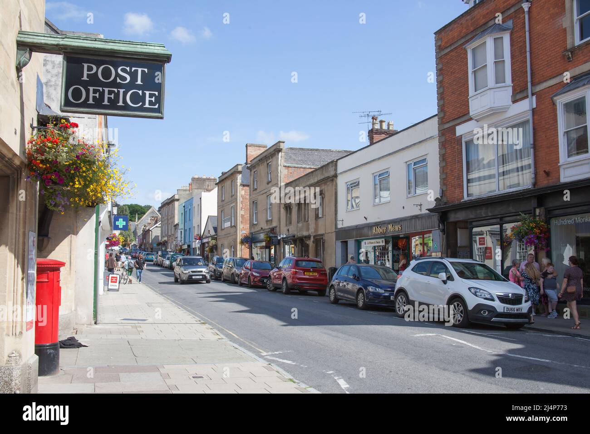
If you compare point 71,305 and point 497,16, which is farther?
point 497,16

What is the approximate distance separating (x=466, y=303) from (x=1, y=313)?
9.98 m

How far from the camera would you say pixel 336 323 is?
13.8 metres

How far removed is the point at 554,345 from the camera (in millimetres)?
10477

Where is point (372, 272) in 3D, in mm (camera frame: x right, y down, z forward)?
(2605, 1857, 18031)

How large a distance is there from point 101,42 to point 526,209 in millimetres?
14399

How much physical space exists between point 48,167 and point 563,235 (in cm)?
1441

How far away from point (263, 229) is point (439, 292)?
30.7m

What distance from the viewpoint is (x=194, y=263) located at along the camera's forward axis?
3256 cm

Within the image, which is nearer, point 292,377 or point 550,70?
point 292,377

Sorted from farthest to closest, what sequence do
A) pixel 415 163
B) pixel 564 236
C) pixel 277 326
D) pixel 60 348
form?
pixel 415 163, pixel 564 236, pixel 277 326, pixel 60 348

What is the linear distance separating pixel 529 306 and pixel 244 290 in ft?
53.7

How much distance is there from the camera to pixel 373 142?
98.7 feet

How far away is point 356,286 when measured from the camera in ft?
57.8

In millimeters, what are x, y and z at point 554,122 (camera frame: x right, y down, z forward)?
(7802, -2833, 16109)

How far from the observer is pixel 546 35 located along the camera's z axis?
16.4m

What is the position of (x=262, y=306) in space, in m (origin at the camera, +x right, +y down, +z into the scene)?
(-1.13, 3.06, 18.39)

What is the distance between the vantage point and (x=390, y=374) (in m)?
7.92

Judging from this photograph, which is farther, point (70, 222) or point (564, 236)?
point (564, 236)

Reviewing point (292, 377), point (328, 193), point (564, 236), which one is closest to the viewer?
point (292, 377)

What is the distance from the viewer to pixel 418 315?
47.6ft

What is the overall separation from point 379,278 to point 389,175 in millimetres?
9036
